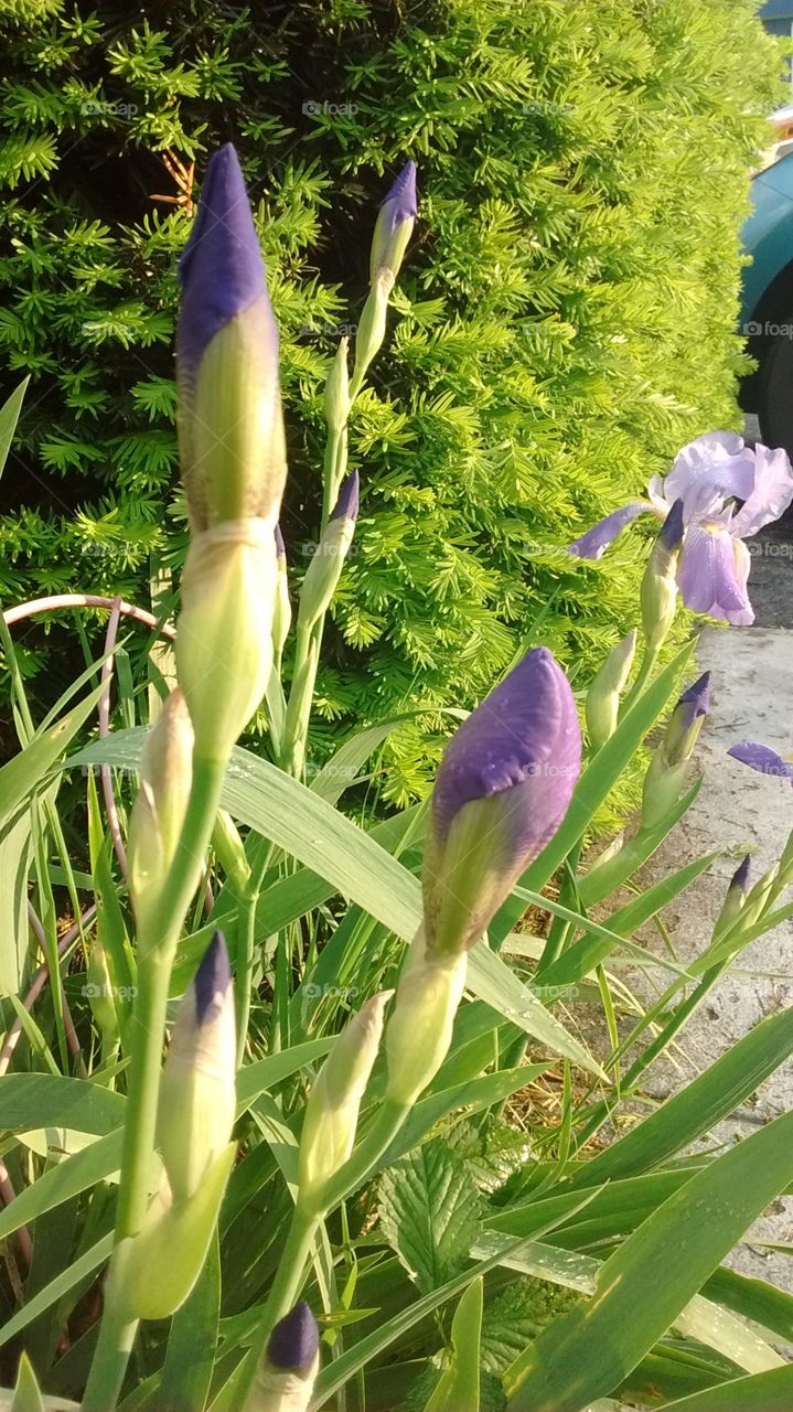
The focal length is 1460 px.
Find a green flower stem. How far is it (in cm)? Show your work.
Pixel: (309, 1229)
Edge pixels: (236, 1396), (388, 1102)
Size in the image = √((388 − 236)² + (1396 − 1102)²) = 331 px
Real size ≈ 6.8 cm
Distance = focal length × real size ÷ size in the image = 1460 × 6.8 ÷ 331 = 30.0 cm
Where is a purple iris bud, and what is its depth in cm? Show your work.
Pixel: (496, 800)
Edge pixels: (438, 952), (550, 655)
Size in the image = √((550 − 438)² + (952 − 655)²) = 317 px
Real size ≈ 5.7 cm
Distance = focal length × real size ÷ size in the image = 1460 × 5.7 ÷ 317 = 26.3 cm
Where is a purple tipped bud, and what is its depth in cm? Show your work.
Pixel: (227, 362)
Edge pixels: (222, 147), (233, 520)
Size in the image = √((233 − 222)² + (520 − 147)²) = 373 px
Real size ≈ 5.8 cm
Distance = focal length × real size ÷ size in the image = 1460 × 5.8 ÷ 373 = 22.7 cm
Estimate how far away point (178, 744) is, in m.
0.25
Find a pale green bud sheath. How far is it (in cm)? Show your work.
Pixel: (200, 1077)
Edge pixels: (182, 1200), (218, 932)
Size in the image = √((218 − 182)² + (1200 − 932)²) = 270 px
Real size ≈ 4.8 cm
Distance = focal length × real size ÷ size in the image = 1460 × 4.8 ÷ 270 = 26.0 cm
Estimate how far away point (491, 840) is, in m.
0.26
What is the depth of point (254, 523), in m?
0.23
